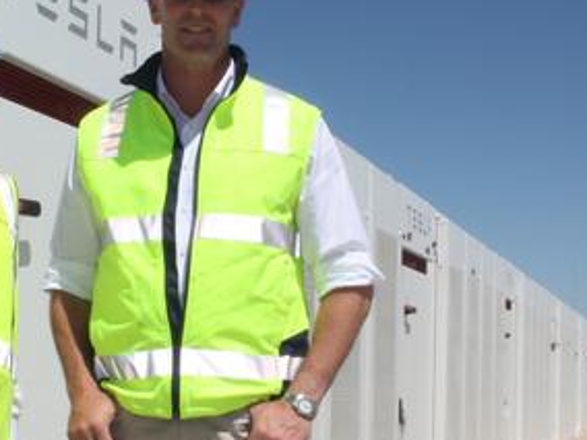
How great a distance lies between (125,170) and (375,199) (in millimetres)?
4708

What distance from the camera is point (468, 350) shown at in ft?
34.4

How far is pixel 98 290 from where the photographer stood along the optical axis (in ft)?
8.13

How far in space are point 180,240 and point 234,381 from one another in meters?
0.29

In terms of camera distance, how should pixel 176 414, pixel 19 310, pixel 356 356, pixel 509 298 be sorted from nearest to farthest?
1. pixel 176 414
2. pixel 19 310
3. pixel 356 356
4. pixel 509 298

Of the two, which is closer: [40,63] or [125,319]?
[125,319]

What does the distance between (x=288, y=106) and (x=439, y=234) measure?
6864 millimetres

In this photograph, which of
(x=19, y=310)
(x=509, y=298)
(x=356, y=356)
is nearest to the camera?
(x=19, y=310)

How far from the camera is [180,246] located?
2.40m

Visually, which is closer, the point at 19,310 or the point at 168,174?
the point at 168,174

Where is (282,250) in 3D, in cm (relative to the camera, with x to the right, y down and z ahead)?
(-2, 6, 246)

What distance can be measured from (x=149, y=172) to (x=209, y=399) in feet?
1.55

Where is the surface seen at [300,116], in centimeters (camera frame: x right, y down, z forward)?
(1, -21, 252)

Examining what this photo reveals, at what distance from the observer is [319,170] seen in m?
2.51

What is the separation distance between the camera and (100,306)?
8.07 ft

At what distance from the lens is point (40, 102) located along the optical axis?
11.8 feet

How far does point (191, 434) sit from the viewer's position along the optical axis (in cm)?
235

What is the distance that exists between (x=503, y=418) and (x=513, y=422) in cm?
102

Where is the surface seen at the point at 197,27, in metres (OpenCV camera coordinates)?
(-0.19, -0.38, 2.43)

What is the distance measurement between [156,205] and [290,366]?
42cm

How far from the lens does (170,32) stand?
2.45 m

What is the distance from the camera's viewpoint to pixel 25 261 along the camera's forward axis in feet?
11.3
